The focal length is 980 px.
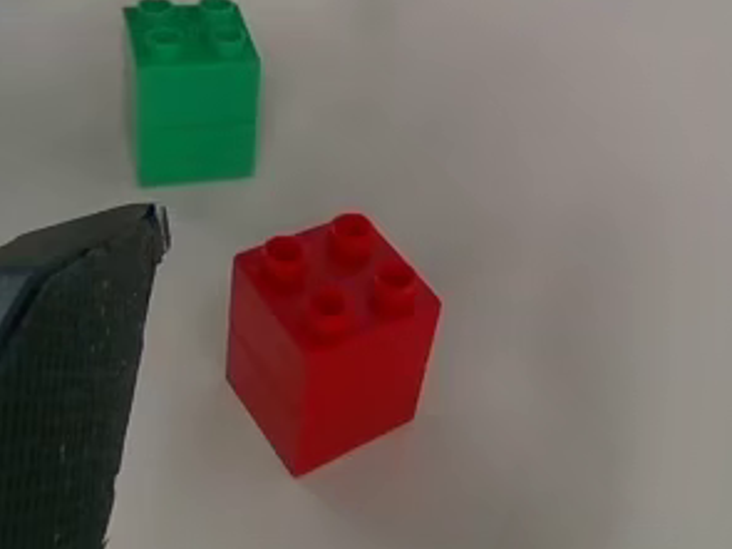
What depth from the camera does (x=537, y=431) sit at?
0.729ft

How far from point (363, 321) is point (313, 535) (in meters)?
0.044

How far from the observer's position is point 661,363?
23.9 cm

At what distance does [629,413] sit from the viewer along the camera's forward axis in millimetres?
228

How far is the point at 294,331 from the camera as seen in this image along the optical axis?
0.184 m

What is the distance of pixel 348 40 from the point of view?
327 millimetres

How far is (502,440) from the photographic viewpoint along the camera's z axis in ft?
0.719

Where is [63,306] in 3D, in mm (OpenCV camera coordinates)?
(-23, 2, 79)

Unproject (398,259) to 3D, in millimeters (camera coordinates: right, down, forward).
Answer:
(7, -3, 201)

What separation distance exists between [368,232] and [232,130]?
75 mm

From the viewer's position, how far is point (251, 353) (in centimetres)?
20.3

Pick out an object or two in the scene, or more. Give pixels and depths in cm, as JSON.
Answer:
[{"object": "green cube", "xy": [192, 88], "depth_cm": 24.6}]

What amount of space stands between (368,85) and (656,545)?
0.551 ft

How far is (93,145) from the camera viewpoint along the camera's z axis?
0.902ft

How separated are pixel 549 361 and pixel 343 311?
7.1 centimetres
